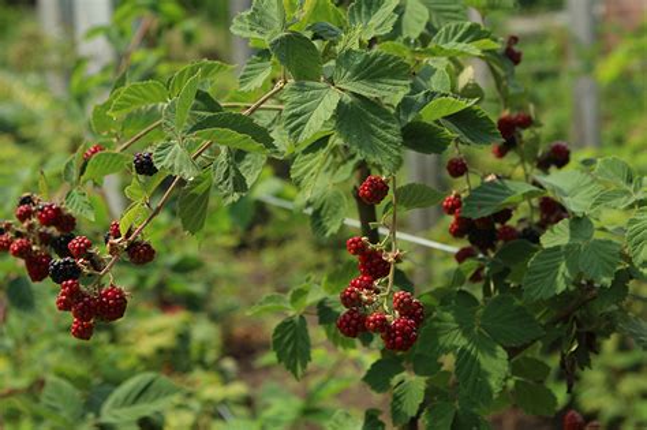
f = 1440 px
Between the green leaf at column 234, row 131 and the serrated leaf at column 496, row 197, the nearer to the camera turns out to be the green leaf.
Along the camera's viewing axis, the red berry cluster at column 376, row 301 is 957 millimetres out.
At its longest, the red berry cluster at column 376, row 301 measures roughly 82 millimetres.
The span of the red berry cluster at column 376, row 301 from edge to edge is 51 millimetres.
